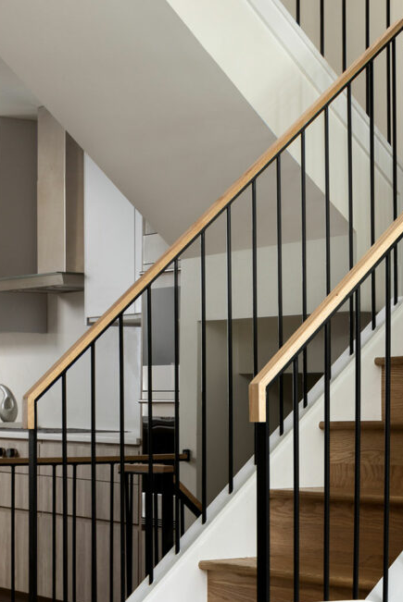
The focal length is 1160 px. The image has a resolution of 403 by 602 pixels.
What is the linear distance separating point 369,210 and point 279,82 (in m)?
0.67

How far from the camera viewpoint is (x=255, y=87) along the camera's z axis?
4.21 metres

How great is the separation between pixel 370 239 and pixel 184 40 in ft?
3.47

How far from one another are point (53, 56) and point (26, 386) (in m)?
3.56

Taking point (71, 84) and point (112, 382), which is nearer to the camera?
point (71, 84)

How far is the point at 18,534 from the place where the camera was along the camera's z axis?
6294 millimetres

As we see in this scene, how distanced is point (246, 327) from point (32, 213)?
103 inches

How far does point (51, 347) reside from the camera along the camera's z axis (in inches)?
294

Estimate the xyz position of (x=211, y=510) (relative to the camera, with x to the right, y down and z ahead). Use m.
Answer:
(0.03, 0.67, 3.72)

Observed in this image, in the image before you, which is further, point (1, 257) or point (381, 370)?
point (1, 257)

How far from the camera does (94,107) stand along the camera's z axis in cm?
463

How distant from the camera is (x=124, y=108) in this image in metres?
4.54

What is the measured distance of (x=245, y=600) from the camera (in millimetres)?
3367

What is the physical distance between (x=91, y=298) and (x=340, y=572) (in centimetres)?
374

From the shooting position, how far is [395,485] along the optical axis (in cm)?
365

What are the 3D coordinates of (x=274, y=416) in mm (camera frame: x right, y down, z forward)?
(350, 553, 5554)

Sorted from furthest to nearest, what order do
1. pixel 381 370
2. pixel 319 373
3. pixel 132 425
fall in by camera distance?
1. pixel 132 425
2. pixel 319 373
3. pixel 381 370

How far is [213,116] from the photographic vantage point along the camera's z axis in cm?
436

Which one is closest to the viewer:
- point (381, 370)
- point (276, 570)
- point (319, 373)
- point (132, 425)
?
point (276, 570)

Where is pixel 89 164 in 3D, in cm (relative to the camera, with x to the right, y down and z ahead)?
(-65, -80, 678)

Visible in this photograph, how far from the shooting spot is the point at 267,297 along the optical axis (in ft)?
16.2

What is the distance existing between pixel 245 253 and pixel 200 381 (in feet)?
2.72
